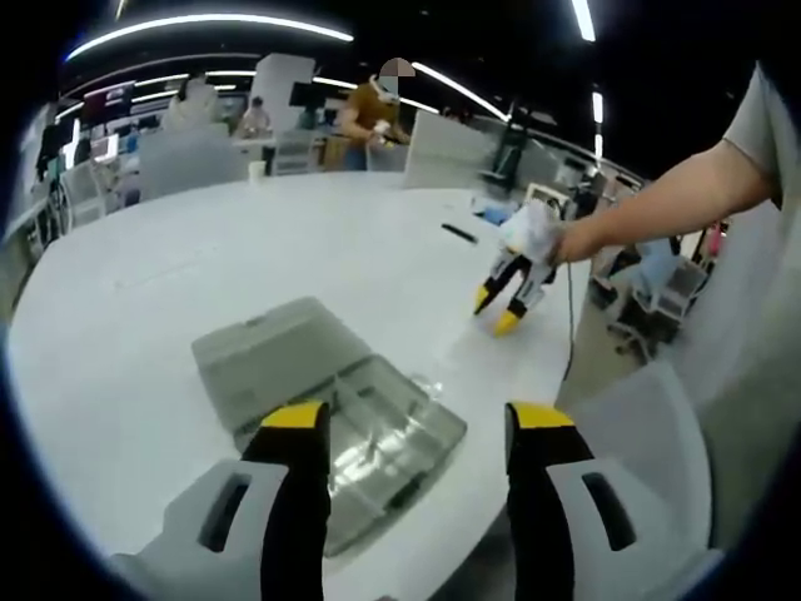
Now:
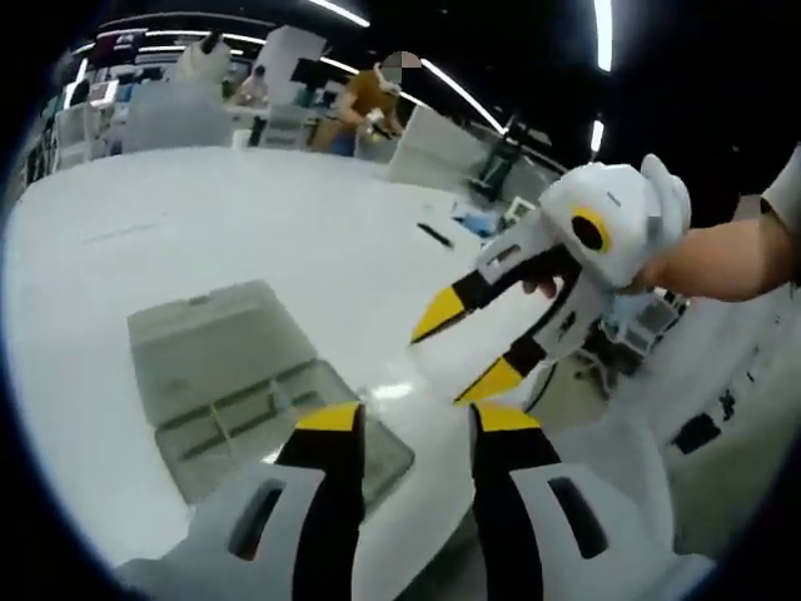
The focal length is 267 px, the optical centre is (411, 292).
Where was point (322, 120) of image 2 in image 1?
[328, 139]
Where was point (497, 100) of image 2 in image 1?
[495, 90]
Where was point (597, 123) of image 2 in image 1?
[595, 94]
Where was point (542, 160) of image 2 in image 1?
[550, 141]
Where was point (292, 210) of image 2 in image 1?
[322, 231]
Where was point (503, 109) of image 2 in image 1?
[503, 97]
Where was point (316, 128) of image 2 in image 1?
[324, 147]
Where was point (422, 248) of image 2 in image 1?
[450, 247]
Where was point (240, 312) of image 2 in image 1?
[296, 325]
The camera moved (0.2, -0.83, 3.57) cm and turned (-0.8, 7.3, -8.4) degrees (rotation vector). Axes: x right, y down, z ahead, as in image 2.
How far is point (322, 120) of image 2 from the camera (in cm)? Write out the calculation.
Match in image 1: (328, 139)
Lens distortion: too large to triangulate
Estimated depth ≈ 320.2 cm
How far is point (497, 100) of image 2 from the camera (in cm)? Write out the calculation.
Match in image 1: (495, 90)
Lens distortion: too large to triangulate
Estimated depth ≈ 370.5 cm
